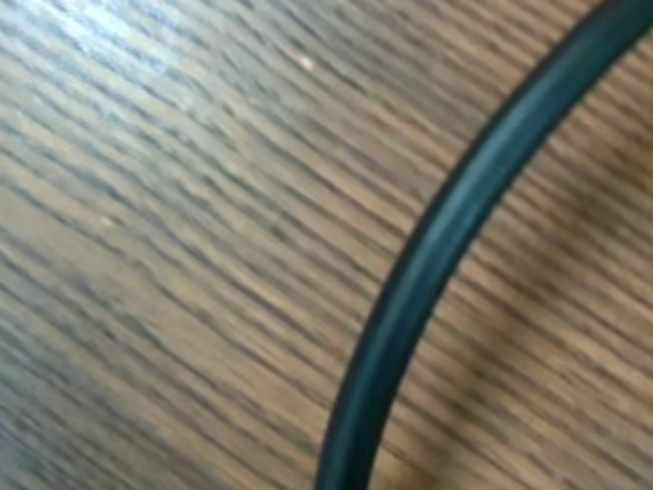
sensor-to-point at (142,120) distance: 0.105m.
Euclidean distance the point at (102,446) to the point at (518,30): 0.075m.
distance from the point at (609,82) to the point at (3,214): 0.080m.
the point at (102,446) camera range: 0.104m.
real distance the point at (142,120) to the point at (8,374): 0.038m.
depth of the point at (515,313): 0.099m.
